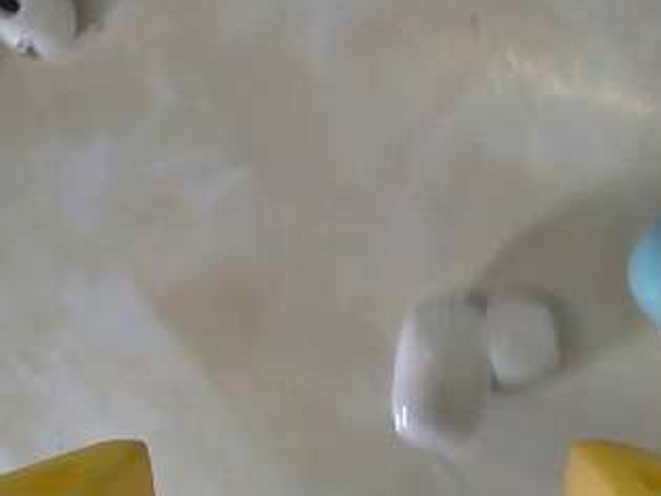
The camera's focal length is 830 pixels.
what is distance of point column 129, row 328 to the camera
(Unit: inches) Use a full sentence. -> From where the picture was taken, point column 129, row 328 is about 6.3 inches away.
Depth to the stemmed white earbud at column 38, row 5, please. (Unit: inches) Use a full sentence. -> The depth of the stemmed white earbud at column 38, row 5 is 5.5 inches.
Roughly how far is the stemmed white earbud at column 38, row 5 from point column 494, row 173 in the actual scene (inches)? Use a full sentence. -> Measured point to point, the stemmed white earbud at column 38, row 5 and point column 494, row 173 are 3.3 inches apart.
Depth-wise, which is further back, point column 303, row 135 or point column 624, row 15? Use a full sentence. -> Between point column 303, row 135 and point column 624, row 15, the more distant from the lens is point column 303, row 135.
